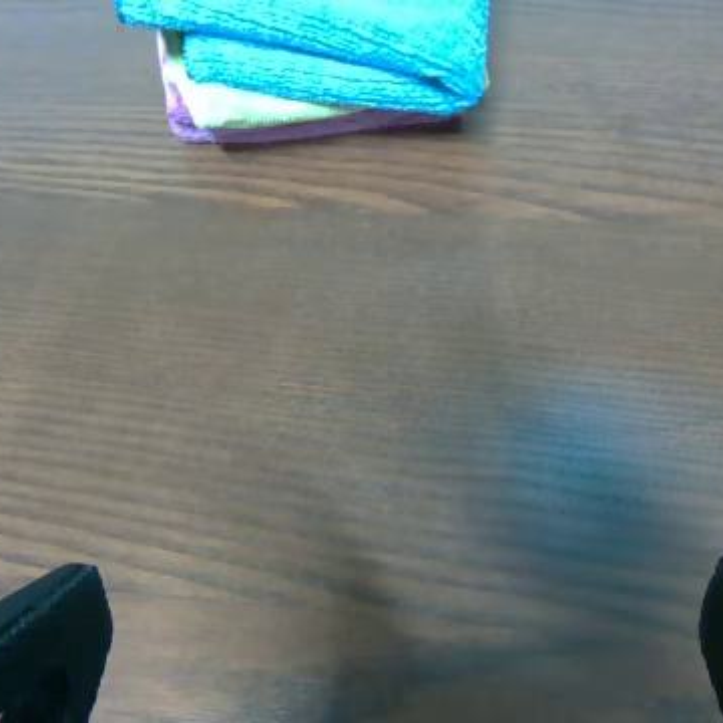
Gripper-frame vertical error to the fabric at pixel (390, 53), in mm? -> 69 millimetres up
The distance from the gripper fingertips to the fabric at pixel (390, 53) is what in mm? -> 246 millimetres
